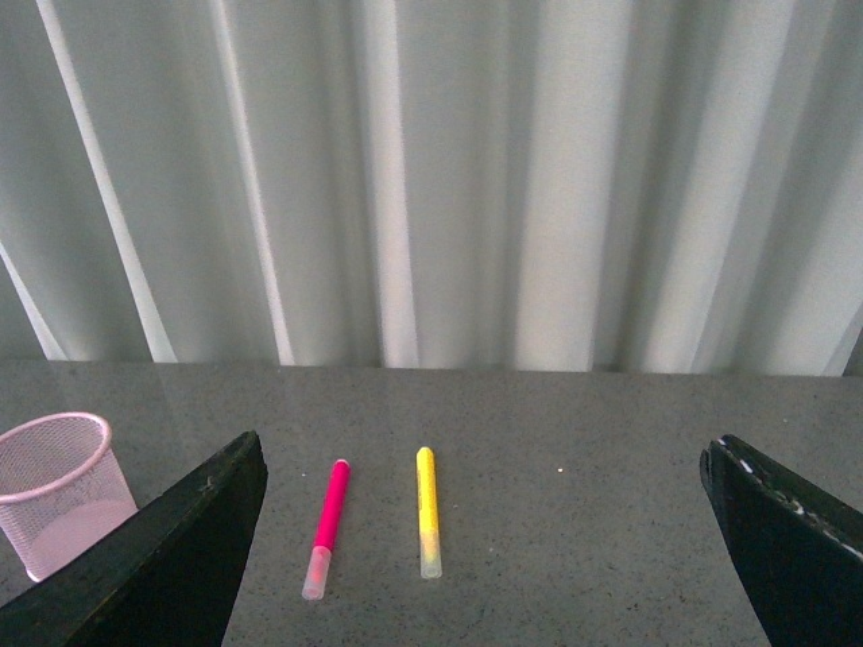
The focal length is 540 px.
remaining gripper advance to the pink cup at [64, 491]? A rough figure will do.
Approx. 18cm.
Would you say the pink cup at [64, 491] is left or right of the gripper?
It's left for the pink cup at [64, 491].
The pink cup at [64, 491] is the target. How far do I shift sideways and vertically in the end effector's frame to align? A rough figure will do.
Shift 26cm left and 21cm down.
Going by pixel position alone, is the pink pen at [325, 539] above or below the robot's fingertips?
The pink pen at [325, 539] appears below the robot's fingertips in the image.
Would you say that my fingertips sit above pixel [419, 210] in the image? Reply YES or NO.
NO.
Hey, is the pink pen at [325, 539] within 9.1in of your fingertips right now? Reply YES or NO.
NO
